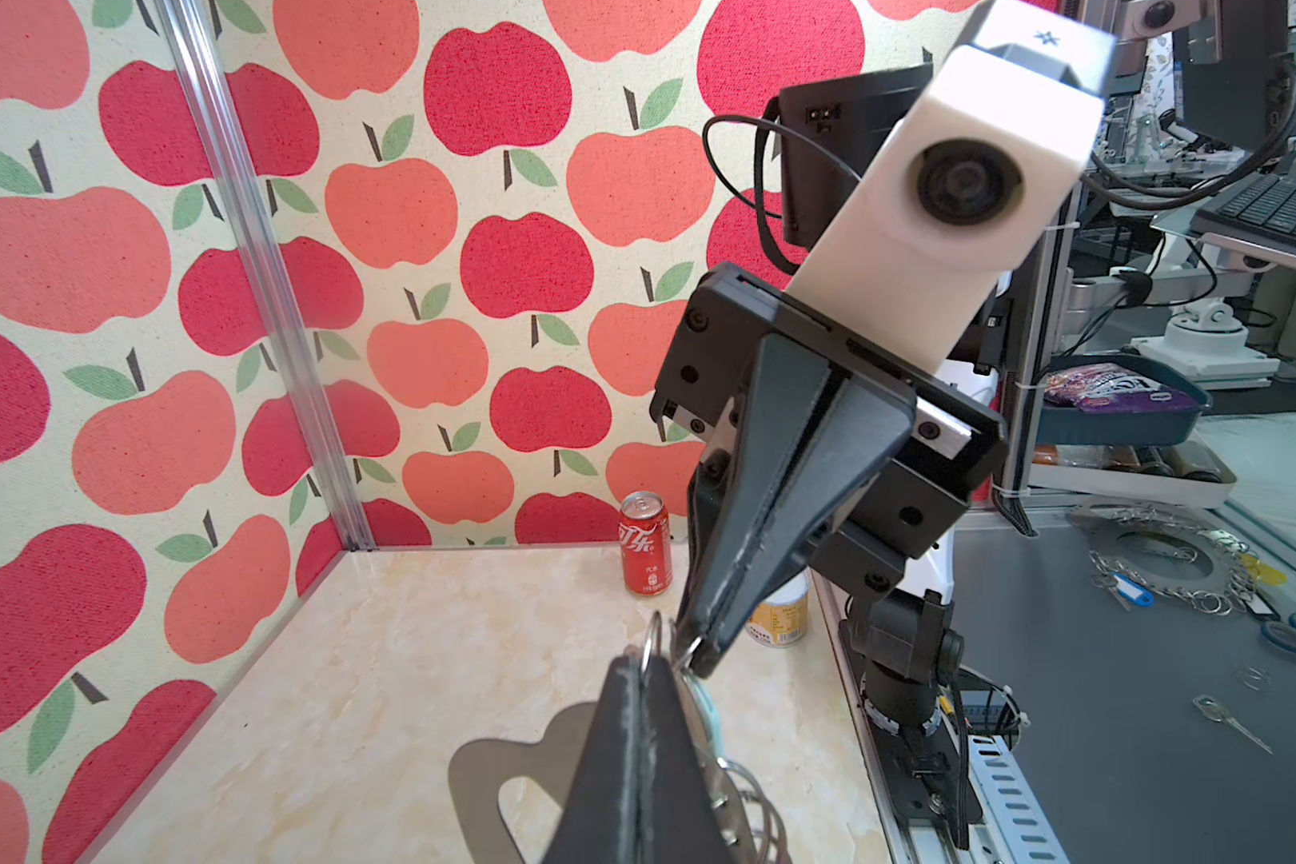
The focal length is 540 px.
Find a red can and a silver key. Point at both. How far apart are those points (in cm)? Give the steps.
Red can: at (645, 522), depth ≈ 66.5 cm
Silver key: at (1216, 712), depth ≈ 50.0 cm
Gap across the image ≈ 54.5 cm
Depth gap = 66.5 - 50.0 = 16.5 cm
Distance = √(gap across the image² + depth gap²) = √(54.5² + 16.5²) = 56.9 cm
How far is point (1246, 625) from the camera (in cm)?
57.6
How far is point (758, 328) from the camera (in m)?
0.165
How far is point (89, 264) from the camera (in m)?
0.570
